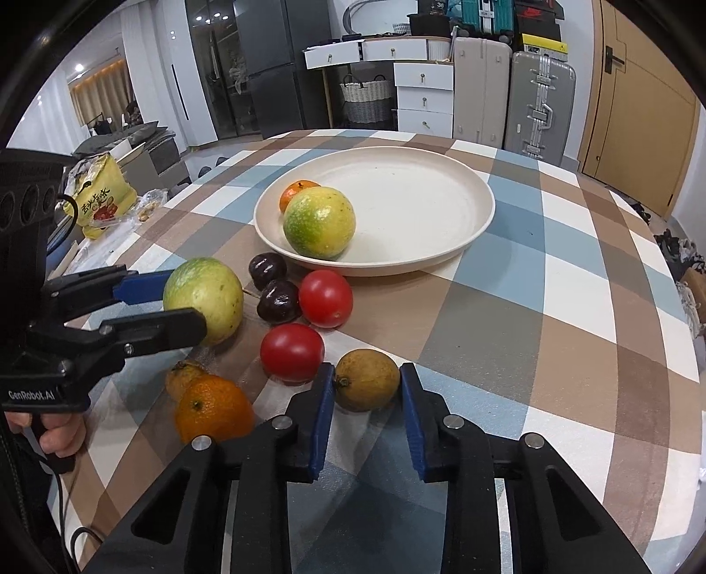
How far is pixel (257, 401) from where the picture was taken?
131 mm.

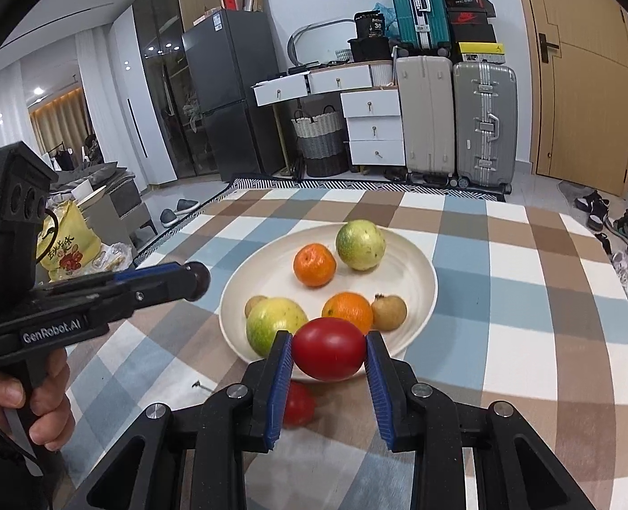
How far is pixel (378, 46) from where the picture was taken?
1655 mm.

